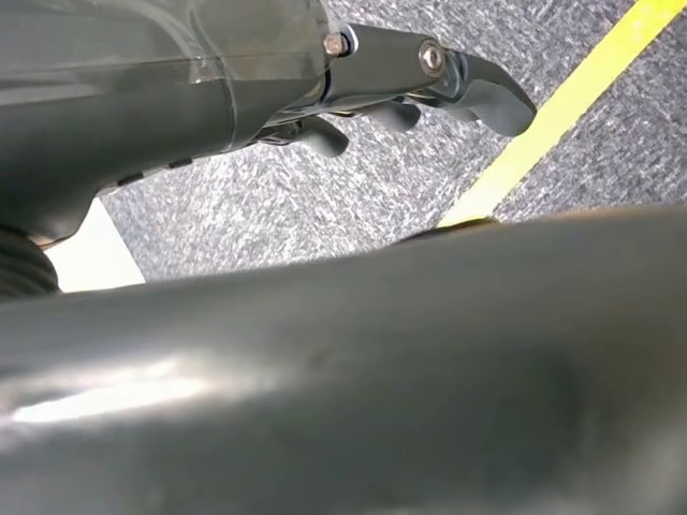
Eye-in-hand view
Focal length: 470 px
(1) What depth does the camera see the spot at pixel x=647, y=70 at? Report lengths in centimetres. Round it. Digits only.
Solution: 33
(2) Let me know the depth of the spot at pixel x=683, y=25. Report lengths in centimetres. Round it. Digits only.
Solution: 32
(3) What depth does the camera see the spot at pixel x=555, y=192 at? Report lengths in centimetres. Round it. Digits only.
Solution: 38
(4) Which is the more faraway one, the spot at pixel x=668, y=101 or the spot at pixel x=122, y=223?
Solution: spot at pixel x=122, y=223
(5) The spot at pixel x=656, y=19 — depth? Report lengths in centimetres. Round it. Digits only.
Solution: 33
